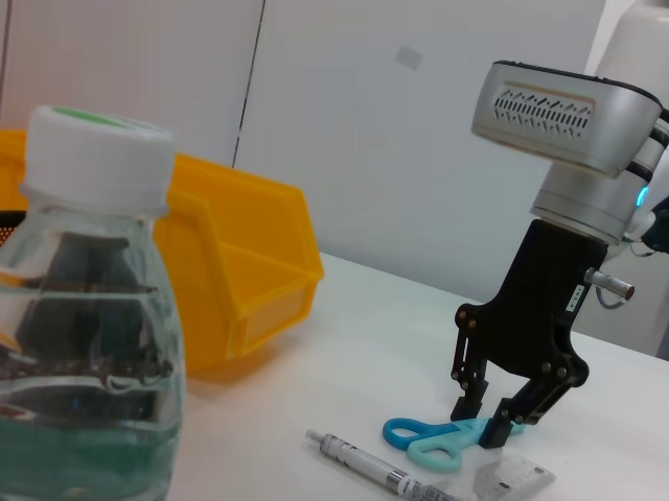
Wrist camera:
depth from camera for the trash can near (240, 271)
50.6cm

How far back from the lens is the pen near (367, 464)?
35.4cm

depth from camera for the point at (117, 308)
15.0cm

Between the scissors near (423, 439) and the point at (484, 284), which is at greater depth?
the point at (484, 284)

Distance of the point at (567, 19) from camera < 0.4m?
no

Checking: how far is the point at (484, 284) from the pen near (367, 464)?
51.6cm

